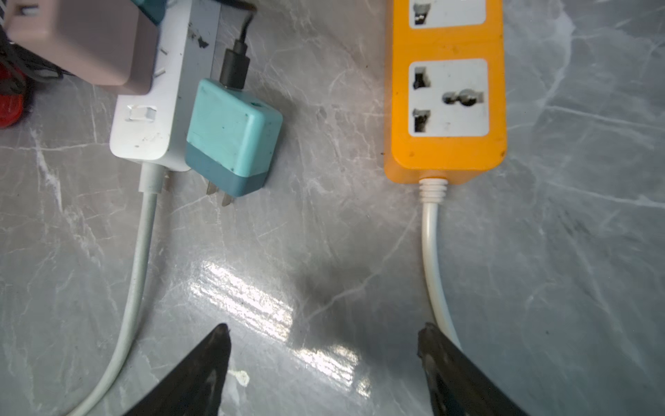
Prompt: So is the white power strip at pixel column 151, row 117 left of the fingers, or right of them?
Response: left

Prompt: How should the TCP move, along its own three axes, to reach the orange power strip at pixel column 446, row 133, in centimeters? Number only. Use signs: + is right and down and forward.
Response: 5.4, -6.7, 4.4

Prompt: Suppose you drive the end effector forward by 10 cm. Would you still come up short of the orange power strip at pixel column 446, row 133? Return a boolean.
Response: false

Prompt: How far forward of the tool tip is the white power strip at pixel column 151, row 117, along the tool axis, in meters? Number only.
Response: 0.077

